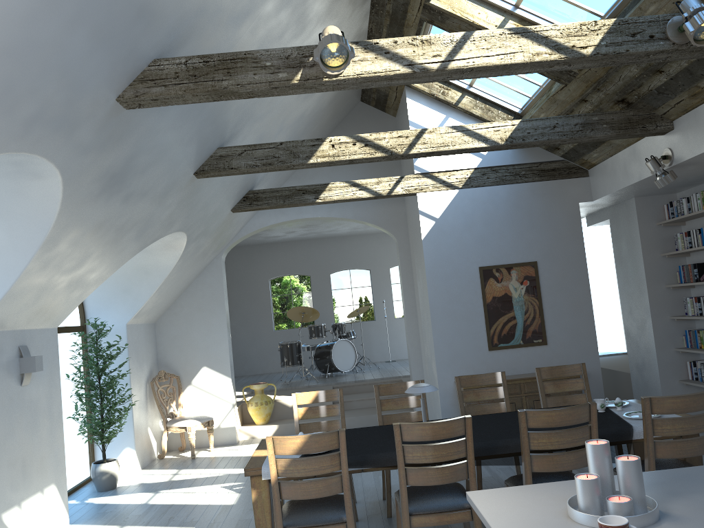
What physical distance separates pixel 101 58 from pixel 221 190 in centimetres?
347

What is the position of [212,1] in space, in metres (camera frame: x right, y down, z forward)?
(-0.87, -1.62, 3.77)

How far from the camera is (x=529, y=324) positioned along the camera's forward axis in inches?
298

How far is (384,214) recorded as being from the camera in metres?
8.94

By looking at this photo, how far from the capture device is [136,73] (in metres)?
3.67

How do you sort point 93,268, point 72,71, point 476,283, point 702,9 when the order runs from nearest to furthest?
point 72,71
point 702,9
point 93,268
point 476,283

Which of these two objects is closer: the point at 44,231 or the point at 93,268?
the point at 44,231

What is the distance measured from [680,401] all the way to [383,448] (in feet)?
6.07

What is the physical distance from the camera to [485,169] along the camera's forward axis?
774cm

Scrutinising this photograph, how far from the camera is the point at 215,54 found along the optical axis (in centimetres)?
372

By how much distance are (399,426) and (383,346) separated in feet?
34.1

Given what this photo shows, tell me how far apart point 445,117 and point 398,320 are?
22.8 feet

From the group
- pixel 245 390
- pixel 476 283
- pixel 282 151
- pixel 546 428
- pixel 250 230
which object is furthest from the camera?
pixel 245 390

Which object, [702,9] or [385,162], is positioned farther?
[385,162]

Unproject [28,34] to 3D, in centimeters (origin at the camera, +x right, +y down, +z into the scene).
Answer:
(-145, -103, 274)

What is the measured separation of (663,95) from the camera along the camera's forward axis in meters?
5.48

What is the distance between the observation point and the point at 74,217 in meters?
4.37

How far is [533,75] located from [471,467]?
4742mm

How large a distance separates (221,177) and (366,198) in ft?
6.77

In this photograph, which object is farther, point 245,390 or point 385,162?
point 245,390

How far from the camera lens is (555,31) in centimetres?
378

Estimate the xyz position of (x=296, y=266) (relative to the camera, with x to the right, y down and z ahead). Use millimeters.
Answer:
(-1273, 55, 14020)

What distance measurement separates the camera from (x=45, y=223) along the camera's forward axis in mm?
4182
